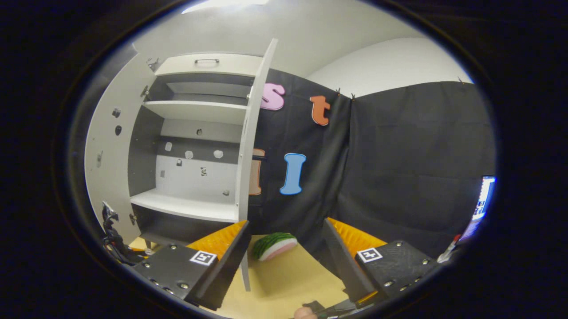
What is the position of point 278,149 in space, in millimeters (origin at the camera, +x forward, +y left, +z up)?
(865, 40, 95)

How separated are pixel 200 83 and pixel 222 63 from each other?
0.170 meters

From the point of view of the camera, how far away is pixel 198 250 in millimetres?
68

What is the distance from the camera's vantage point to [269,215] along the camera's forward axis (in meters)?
0.881

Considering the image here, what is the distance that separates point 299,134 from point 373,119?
541 millimetres

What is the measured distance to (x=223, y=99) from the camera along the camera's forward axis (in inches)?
26.25

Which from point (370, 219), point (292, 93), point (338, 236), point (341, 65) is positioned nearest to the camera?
point (338, 236)

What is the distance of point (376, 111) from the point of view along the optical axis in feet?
2.549

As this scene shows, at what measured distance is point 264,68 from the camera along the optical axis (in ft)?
0.725

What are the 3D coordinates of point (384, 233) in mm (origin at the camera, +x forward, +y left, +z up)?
(598, -602, -483)

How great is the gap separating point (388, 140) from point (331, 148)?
0.398 metres

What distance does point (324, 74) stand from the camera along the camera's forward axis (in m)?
1.635

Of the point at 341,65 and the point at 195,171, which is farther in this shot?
the point at 341,65

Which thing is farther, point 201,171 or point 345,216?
point 345,216

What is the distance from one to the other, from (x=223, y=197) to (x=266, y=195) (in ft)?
0.907

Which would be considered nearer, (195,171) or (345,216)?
(195,171)

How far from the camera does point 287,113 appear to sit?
86.9 centimetres

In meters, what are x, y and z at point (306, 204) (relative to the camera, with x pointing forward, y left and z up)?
(0.937, -0.154, -0.331)

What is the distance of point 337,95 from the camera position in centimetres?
97.5

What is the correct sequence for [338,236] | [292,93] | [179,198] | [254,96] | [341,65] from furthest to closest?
[341,65], [292,93], [179,198], [254,96], [338,236]

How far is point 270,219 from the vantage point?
88.5 centimetres

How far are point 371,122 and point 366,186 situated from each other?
19.81 inches

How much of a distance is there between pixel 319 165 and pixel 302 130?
0.292 metres
